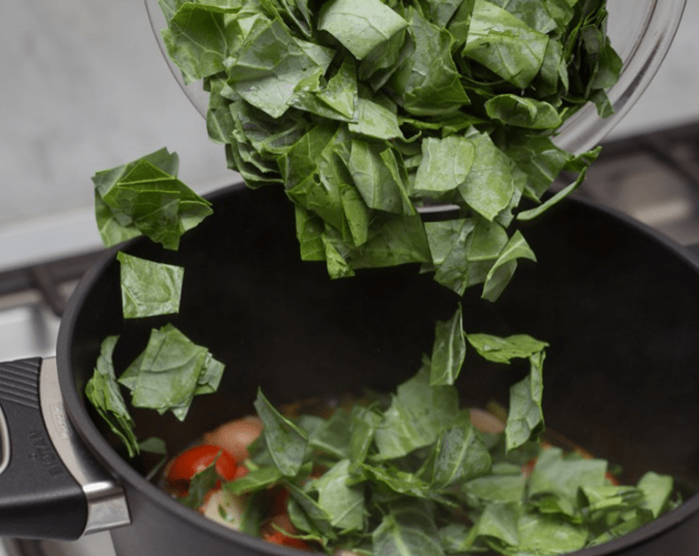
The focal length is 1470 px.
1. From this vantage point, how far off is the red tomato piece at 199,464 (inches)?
23.4 inches
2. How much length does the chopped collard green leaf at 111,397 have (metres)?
0.043 metres
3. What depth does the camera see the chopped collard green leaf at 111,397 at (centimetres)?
53.8 centimetres
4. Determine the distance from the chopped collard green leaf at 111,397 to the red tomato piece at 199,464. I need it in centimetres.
7.0 centimetres
